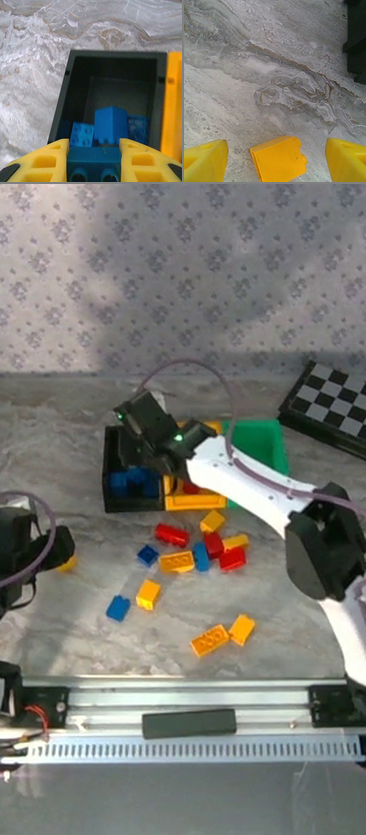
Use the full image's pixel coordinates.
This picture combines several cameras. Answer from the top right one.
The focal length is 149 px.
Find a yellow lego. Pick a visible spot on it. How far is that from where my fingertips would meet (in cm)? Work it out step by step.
Where the fingertips would meet: at (275, 147), depth ≈ 9.3 cm
Yellow lego: at (278, 158), depth ≈ 12.7 cm
Forward = object depth - fingertip depth = 12.7 - 9.3 = 3.4 cm
Right of the fingertips ≈ 0.3 cm
Down from the fingertips ≈ 2.3 cm
Straight-line distance = √(forward² + right² + down²) = √(3.4² + 0.3² + 2.3²) = 4.1 cm
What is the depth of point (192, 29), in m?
0.162
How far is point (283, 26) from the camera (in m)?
0.196
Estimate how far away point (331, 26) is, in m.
0.220
